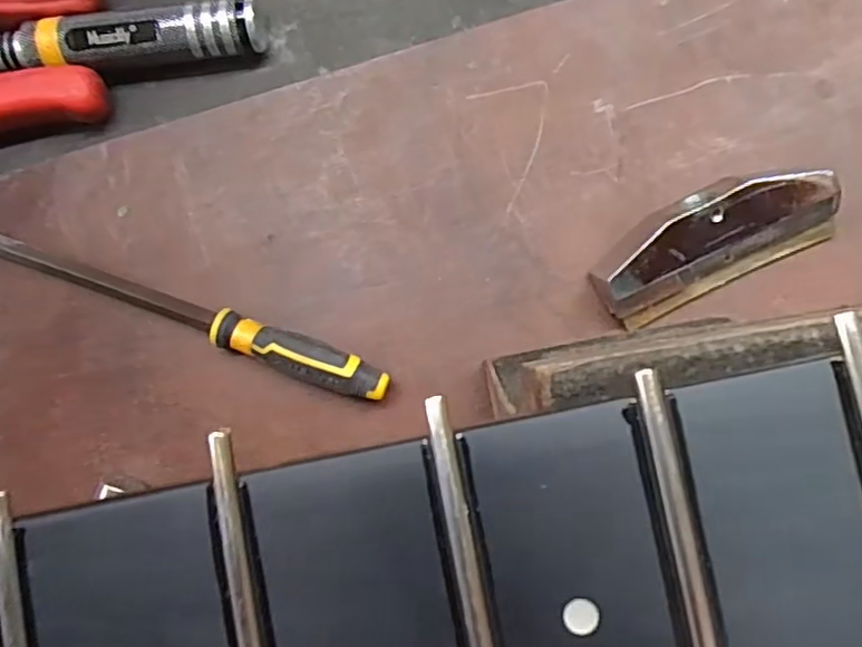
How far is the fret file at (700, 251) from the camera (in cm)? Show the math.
Endpoints: (595, 292), (837, 176)
True size ≈ 7.1 cm
Size in pixels = √((837 − 595)² + (292 − 176)²) = 268 px
Focal length ≈ 660 px
Depth = focal length × true size / size in pixels = 660 × 7.1 / 268 = 17.5 cm
